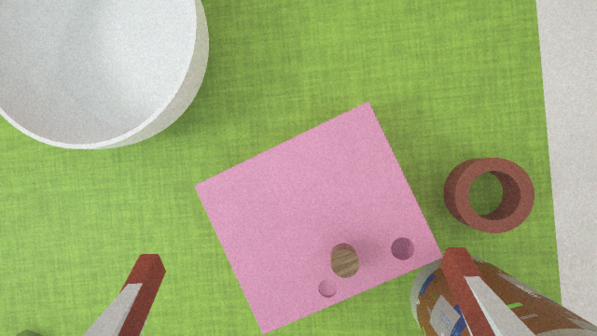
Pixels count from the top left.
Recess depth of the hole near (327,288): 0.3 cm
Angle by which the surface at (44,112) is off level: 74 degrees
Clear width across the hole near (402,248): 1.4 cm
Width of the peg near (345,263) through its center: 1.7 cm
